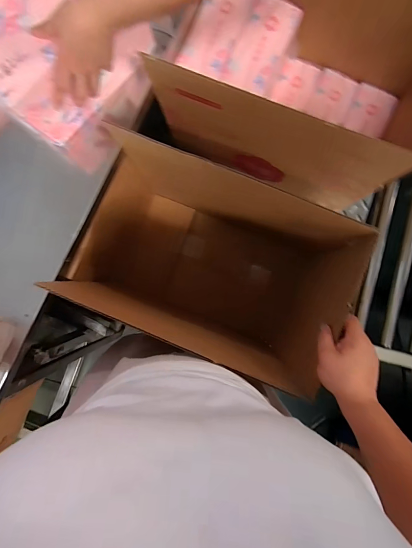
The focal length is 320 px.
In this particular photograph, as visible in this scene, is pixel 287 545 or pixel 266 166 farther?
pixel 266 166

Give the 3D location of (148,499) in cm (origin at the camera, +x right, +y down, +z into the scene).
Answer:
(-3.3, 13.1, 18.4)

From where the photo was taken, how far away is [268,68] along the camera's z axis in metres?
0.593

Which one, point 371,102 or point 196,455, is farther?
point 371,102

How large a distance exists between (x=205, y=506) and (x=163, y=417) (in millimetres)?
85

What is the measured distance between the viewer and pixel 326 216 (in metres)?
0.526

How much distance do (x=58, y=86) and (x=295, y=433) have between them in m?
0.535

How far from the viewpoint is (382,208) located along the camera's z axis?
2.820 feet

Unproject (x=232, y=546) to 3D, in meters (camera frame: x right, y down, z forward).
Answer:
(0.014, 0.147, 0.170)

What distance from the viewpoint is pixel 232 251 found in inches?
31.82

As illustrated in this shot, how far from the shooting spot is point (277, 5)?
0.593 m

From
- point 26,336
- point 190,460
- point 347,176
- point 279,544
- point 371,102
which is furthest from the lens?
point 371,102

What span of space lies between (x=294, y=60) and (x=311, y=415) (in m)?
0.742

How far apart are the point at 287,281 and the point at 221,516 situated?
59.2 cm

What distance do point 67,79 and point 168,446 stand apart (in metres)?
0.491

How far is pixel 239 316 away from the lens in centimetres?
78.2

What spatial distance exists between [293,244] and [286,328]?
19.4cm

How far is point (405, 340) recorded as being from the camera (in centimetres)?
84.4

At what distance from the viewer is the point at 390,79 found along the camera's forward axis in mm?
712

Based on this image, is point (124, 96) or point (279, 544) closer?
point (279, 544)

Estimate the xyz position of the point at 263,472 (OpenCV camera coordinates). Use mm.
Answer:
(38, 130, 206)

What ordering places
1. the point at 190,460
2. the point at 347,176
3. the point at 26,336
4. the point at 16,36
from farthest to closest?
the point at 347,176, the point at 26,336, the point at 16,36, the point at 190,460

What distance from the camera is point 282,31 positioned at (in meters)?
0.590
